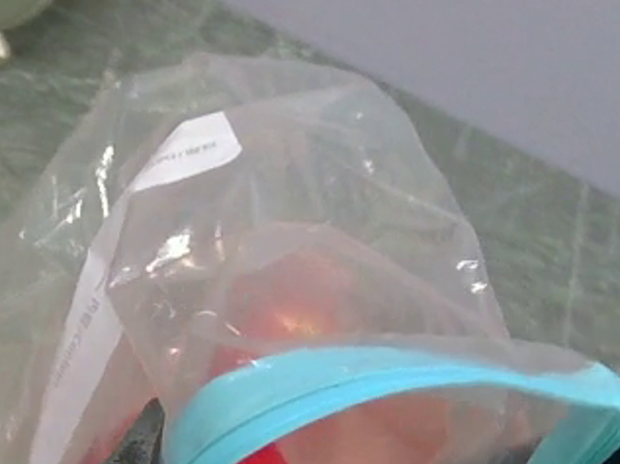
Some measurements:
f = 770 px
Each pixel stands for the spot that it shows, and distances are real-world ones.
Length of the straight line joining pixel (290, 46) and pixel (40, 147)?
28.8 centimetres
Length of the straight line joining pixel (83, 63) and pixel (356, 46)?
27.2 centimetres
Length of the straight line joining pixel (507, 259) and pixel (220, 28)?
32.4 centimetres
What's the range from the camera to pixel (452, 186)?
72.8 centimetres
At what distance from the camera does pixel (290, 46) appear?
72.3 centimetres
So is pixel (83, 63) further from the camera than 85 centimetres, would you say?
no
